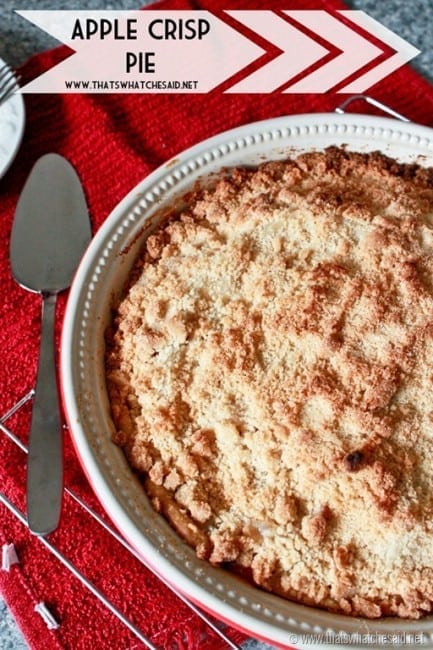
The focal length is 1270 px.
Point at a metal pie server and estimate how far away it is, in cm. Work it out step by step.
Position in the image: (49, 274)
Edge pixels: (43, 532), (52, 154)
Size in the image = sqrt((52 - 43)**2 + (532 - 154)**2) = 378 px
Real size ~ 23.5 cm
Distance = focal length * real size / size in the image = 1270 * 23.5 / 378 = 79.0 cm
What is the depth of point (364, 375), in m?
0.70
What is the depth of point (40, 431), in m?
0.74
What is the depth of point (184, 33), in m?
0.88
